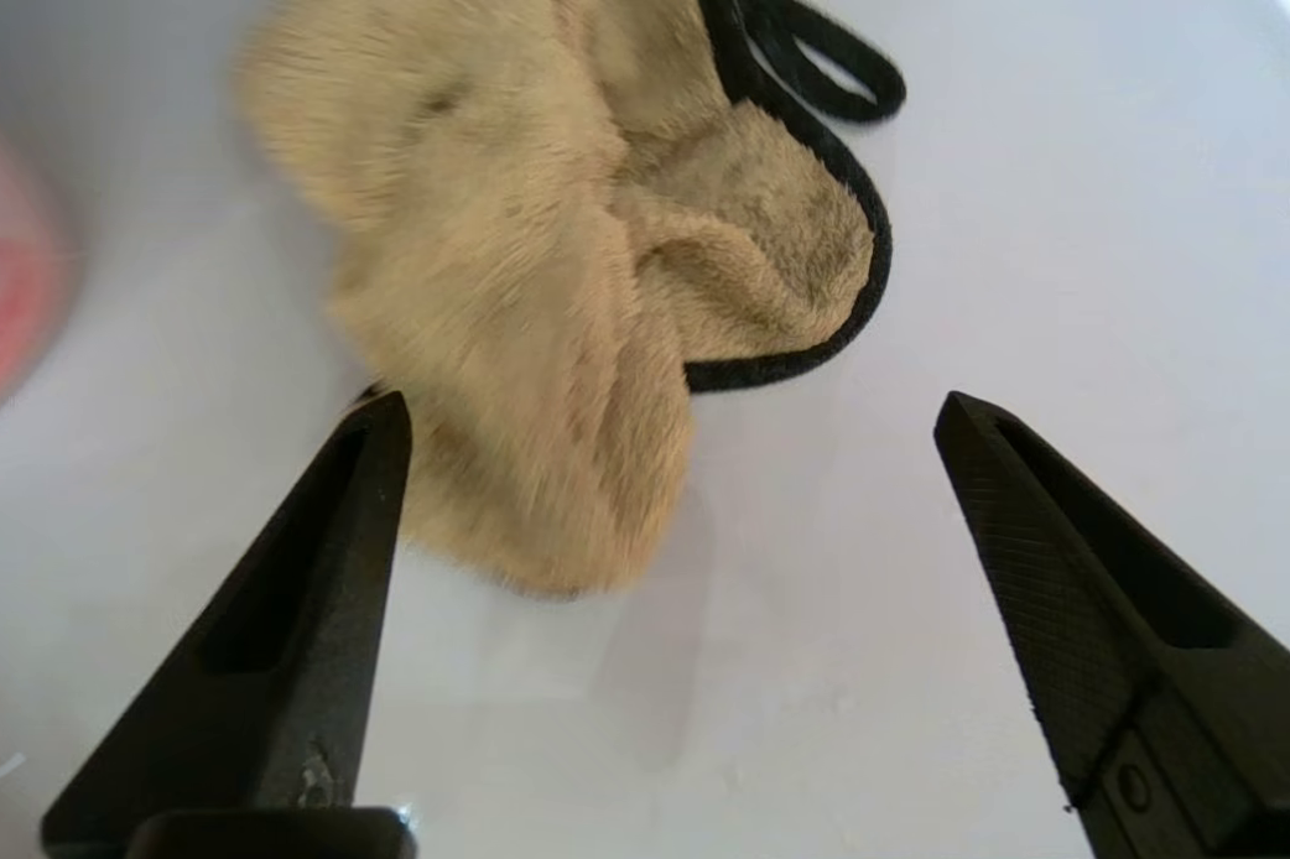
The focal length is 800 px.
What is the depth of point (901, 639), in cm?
21.1
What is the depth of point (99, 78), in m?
0.185
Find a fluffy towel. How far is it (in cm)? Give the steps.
Position in the image: (603, 233)
Opposite edges: (345, 333), (814, 154)
Apparent size = sqrt((814 - 345)^2 + (333 - 154)^2) = 502 px
Physical size ≈ 12.2 cm
Distance from the camera = focal length * physical size / apparent size = 800 * 12.2 / 502 = 19.4 cm
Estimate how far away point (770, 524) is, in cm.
20.5
